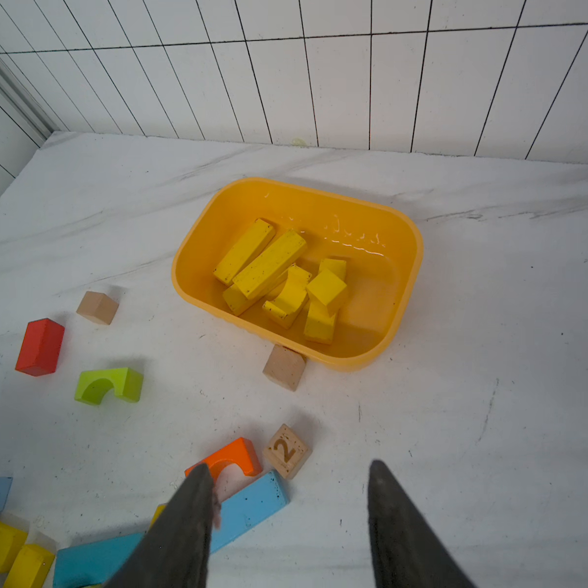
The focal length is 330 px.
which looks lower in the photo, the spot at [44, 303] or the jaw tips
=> In the photo, the jaw tips appear lower than the spot at [44, 303].
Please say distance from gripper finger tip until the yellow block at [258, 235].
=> That's about 0.343 m.
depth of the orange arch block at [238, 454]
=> It's about 0.293 m away.
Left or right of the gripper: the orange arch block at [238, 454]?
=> Confirmed: left.
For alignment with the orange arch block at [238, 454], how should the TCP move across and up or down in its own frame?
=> The gripper should go 0.044 m to the left and 0.163 m down.
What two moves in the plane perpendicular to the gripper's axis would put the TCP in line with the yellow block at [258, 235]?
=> The alignment correction needed for the yellow block at [258, 235] in the end effector's frame is 0.038 m to the left and 0.038 m down.
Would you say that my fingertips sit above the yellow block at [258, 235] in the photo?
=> No.
